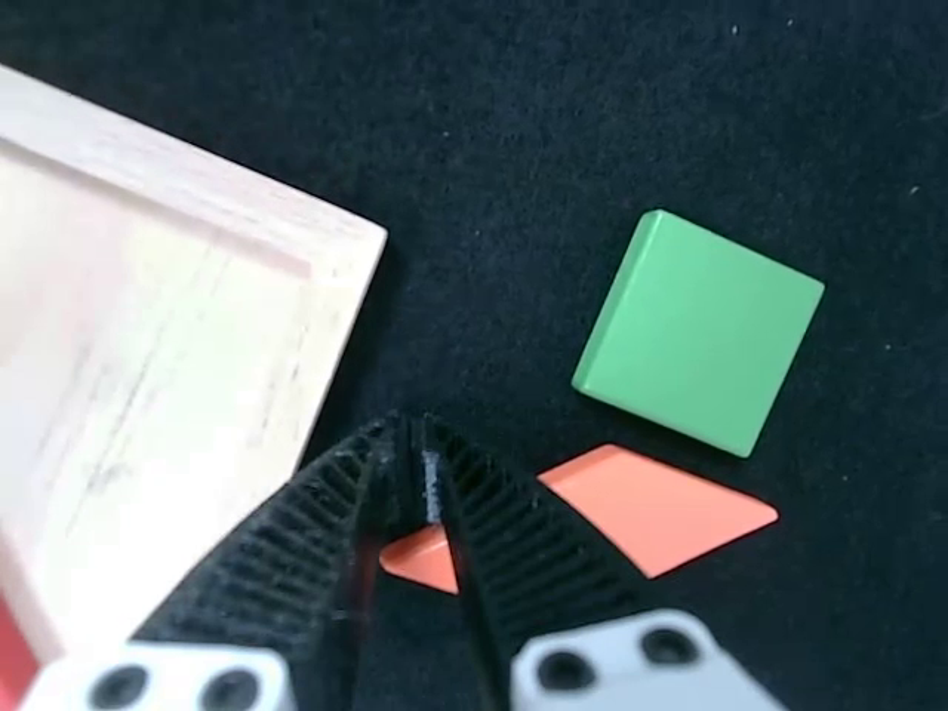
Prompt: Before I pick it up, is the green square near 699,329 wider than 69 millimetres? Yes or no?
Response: No

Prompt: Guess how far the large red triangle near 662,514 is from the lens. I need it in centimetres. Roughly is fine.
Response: Somewhere near 13 centimetres.

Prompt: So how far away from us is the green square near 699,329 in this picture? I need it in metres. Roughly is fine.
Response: It's roughly 0.12 metres from the lens.

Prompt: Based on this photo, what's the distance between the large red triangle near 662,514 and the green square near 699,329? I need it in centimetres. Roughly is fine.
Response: Just about 4 centimetres.

